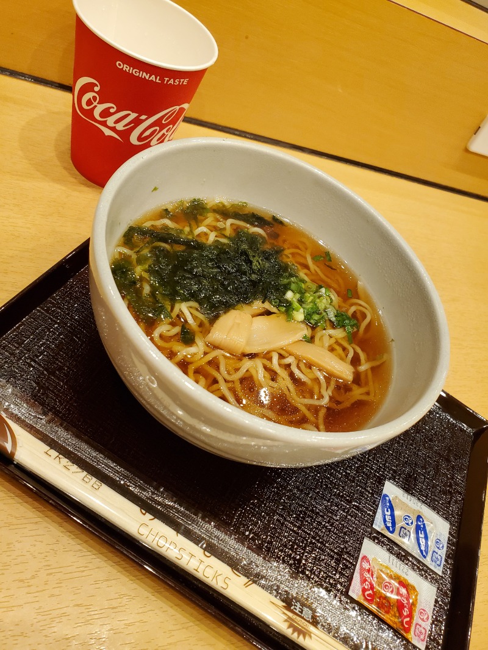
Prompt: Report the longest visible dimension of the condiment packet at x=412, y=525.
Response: 45 millimeters

